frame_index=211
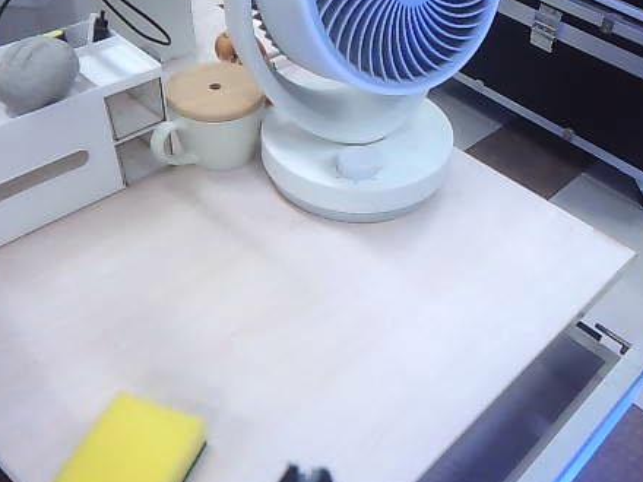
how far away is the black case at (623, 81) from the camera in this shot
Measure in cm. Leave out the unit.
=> 164.8
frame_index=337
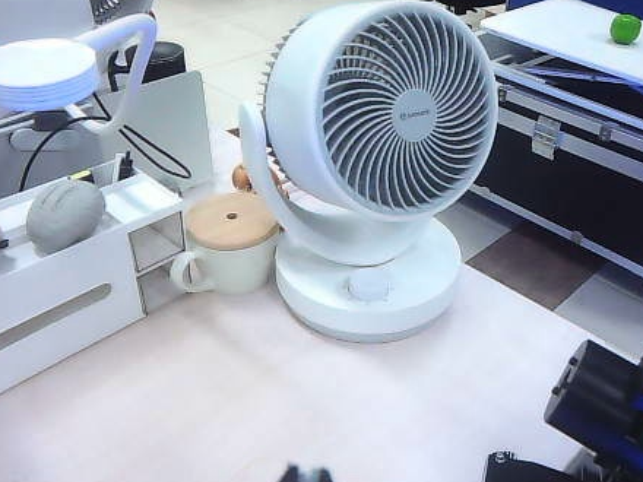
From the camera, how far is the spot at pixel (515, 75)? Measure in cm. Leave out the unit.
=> 191.8
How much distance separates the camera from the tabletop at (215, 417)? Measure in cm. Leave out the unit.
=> 61.6
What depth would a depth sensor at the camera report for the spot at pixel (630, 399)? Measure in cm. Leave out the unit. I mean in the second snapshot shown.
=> 38.7
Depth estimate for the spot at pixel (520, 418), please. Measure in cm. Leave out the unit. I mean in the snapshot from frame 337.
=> 60.8
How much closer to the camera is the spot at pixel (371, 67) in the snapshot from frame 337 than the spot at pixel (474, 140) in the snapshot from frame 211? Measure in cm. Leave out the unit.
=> 144.2
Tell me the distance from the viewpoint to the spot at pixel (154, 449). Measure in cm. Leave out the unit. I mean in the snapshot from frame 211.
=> 46.2
